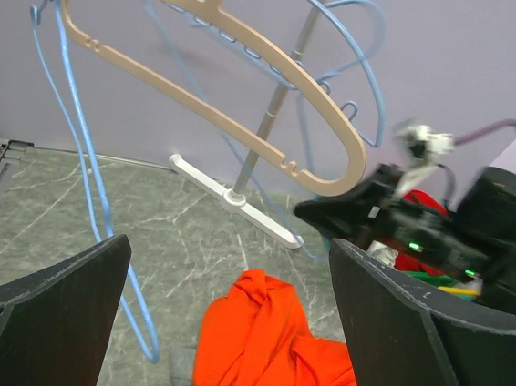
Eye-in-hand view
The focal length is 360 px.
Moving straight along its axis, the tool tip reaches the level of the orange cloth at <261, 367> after 5.9 cm.
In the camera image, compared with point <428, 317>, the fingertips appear higher.
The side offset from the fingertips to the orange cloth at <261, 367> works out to 3.1 cm right.
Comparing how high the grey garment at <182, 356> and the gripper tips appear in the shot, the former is lower.
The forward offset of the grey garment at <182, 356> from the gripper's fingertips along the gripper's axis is 7.8 cm.
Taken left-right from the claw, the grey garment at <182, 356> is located 8.5 cm left.
